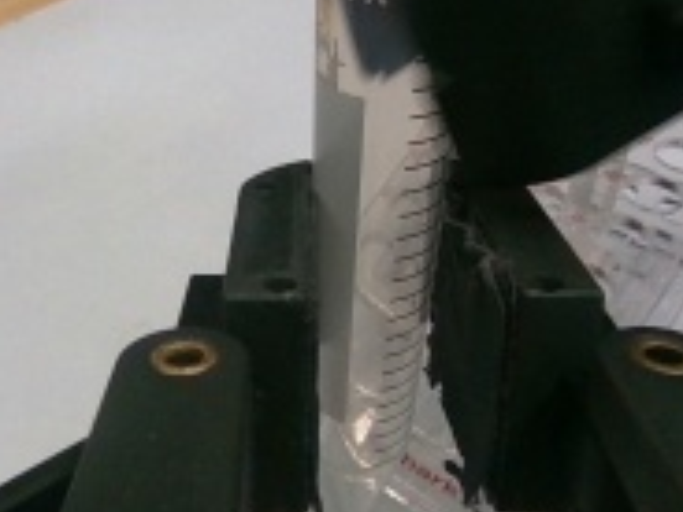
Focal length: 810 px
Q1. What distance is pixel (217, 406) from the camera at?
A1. 6.5 cm

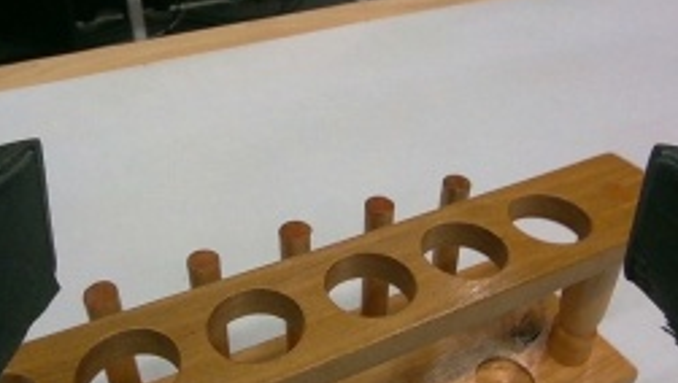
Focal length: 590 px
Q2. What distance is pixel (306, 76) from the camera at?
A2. 43.1 cm

